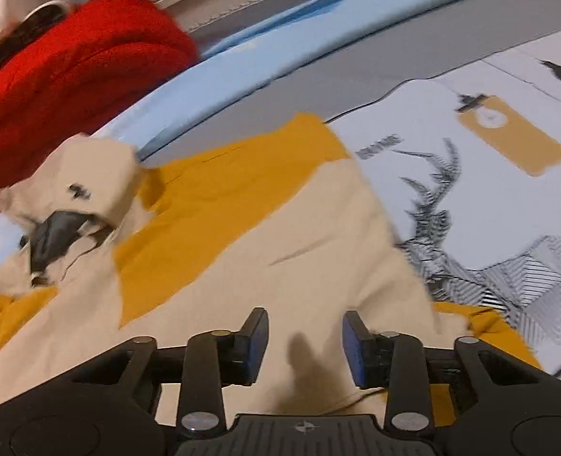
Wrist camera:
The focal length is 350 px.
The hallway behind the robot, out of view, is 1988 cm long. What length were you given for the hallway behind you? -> The hallway behind me is 1988 cm long.
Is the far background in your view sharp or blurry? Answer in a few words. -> Somewhat blurry
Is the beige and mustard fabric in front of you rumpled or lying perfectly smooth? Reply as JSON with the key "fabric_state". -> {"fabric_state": "rumpled"}
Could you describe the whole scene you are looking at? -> A beige cloth item with mustard-yellow areas is spread out in front of your black gripper fingers. Behind it are a red fabric item at the upper left and bands of light blue and grey, while a white surface with dark grey patterned markings and a tan patch lies to the right.
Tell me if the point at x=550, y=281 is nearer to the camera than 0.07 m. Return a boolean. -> false
